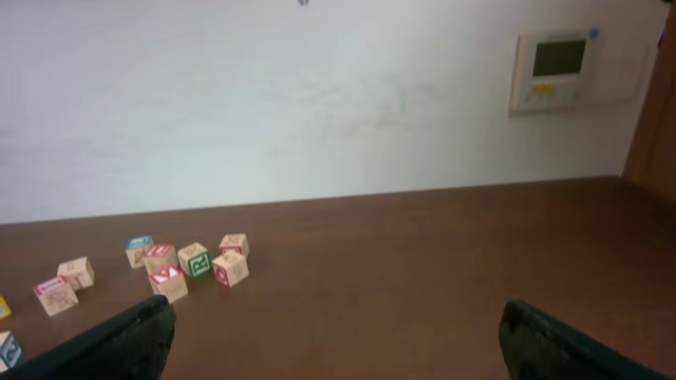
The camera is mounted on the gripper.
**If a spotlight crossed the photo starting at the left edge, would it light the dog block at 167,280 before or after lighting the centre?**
before

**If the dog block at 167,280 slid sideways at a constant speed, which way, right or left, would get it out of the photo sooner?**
left

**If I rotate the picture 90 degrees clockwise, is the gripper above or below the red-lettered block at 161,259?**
below

